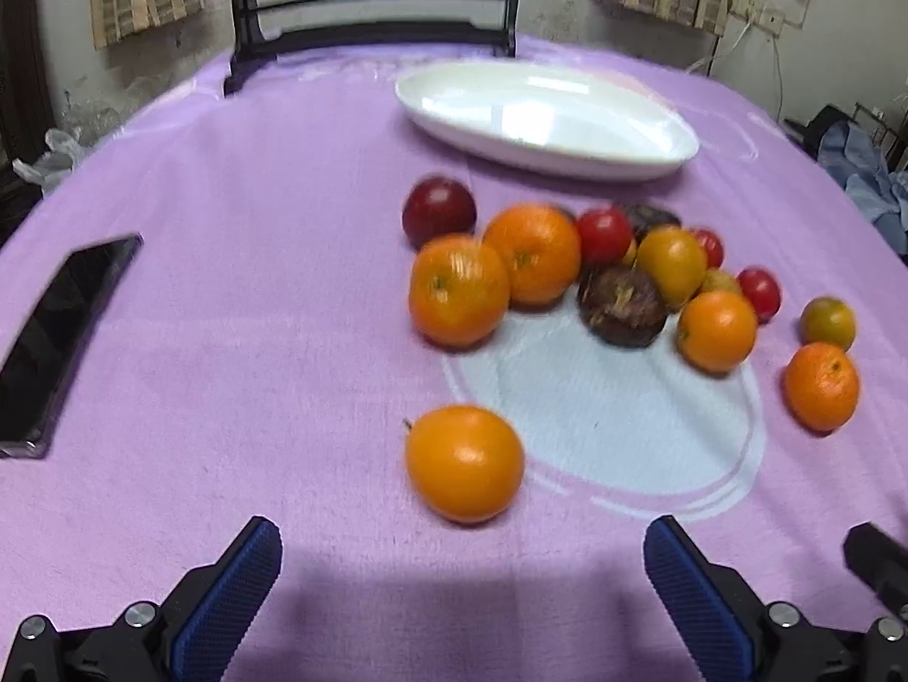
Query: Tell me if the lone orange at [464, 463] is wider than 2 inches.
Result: No
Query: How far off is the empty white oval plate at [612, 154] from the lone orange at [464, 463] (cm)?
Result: 20.9 centimetres
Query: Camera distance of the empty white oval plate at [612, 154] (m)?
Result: 0.220 metres
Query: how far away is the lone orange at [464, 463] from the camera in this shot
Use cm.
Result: 11.6 centimetres
